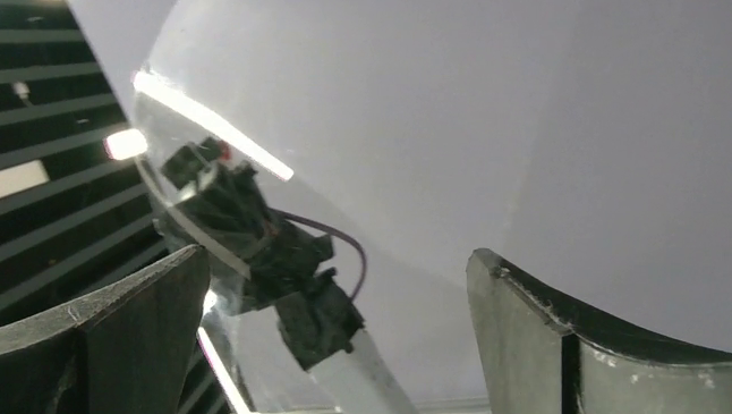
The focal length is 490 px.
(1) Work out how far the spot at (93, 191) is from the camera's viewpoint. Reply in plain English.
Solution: The spot at (93, 191) has a depth from the camera of 2122 mm.
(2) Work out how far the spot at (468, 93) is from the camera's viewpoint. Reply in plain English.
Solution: The spot at (468, 93) has a depth from the camera of 634 mm.
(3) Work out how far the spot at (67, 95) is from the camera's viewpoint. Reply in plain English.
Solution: The spot at (67, 95) has a depth from the camera of 2062 mm.
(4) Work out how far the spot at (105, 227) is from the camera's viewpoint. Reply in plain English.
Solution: The spot at (105, 227) has a depth from the camera of 2171 mm.
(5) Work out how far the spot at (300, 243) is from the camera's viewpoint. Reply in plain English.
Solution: The spot at (300, 243) has a depth from the camera of 486 mm.
